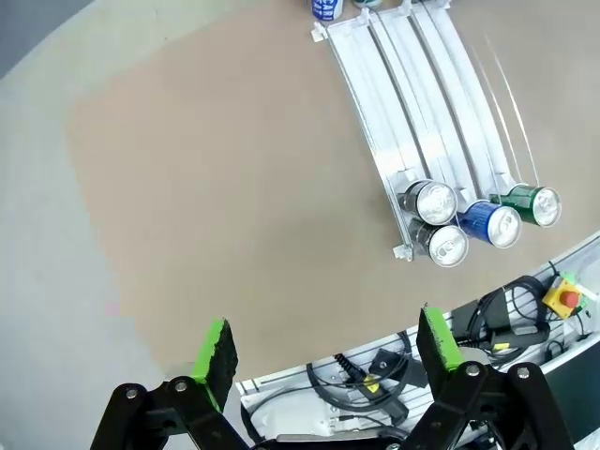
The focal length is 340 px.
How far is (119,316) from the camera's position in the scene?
2.978ft

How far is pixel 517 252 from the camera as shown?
508 mm

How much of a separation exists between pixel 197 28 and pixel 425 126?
402 mm

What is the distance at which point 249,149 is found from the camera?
0.51m

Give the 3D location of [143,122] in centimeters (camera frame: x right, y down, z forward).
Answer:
(-25.8, -17.8, 50.6)

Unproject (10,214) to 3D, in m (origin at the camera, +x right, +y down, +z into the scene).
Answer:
(-0.966, -0.051, 0.841)

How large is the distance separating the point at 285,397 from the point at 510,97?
0.75 m

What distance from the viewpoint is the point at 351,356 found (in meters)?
0.71

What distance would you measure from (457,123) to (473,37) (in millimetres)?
164

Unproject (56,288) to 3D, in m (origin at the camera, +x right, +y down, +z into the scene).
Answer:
(-0.791, 0.192, 0.899)

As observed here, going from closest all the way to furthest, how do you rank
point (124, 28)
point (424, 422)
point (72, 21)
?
point (424, 422) < point (124, 28) < point (72, 21)

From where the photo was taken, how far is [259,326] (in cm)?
55.0

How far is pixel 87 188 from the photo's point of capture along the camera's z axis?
530 mm

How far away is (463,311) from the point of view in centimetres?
66.8

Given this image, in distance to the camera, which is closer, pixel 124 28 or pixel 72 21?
pixel 124 28

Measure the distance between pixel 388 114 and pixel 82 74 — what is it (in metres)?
0.68

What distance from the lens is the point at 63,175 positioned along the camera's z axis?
32.02 inches

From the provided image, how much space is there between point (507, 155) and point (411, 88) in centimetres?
19.8

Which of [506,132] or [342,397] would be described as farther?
[342,397]

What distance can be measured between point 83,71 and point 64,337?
86.0 cm

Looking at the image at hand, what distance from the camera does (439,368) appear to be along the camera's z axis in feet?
0.33

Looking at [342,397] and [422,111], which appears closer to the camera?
[422,111]

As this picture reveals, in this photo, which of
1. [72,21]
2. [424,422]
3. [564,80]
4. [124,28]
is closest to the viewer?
[424,422]
